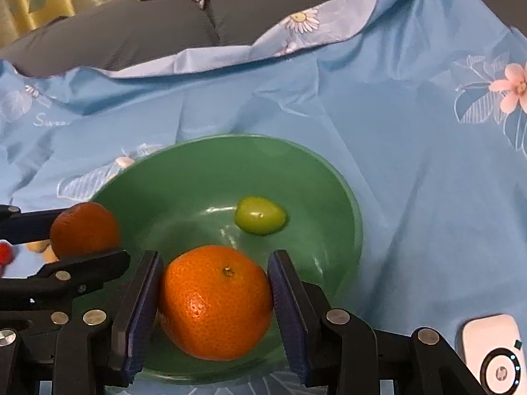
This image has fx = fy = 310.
Of the statements the bright orange near (213, 295) is nearer or the red tomato near (2, 251) is nearer, regarding closeness to the lens, which one is an error?
the red tomato is nearer
For a person standing opposite the camera and facing it, which side of the green fruit near (259, 215) is the red tomato near (2, 251) on from their point of view, left or right?
right
Which way, right or left in the image, would the green fruit near (259, 215) be shoved if the red tomato near (2, 251) were pushed straight into it?
right
